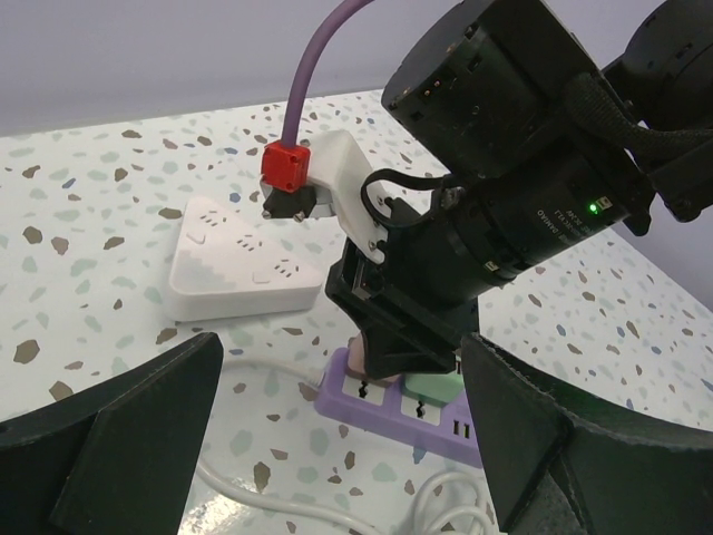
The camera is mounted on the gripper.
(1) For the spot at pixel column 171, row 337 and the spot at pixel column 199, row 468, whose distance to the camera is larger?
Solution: the spot at pixel column 171, row 337
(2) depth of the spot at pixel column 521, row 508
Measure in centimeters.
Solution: 9.5 cm
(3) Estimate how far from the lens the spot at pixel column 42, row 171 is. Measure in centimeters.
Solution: 40.8 cm
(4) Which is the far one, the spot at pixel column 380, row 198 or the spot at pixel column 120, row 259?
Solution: the spot at pixel column 120, row 259
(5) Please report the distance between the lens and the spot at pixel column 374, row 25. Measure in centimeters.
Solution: 69.1 cm
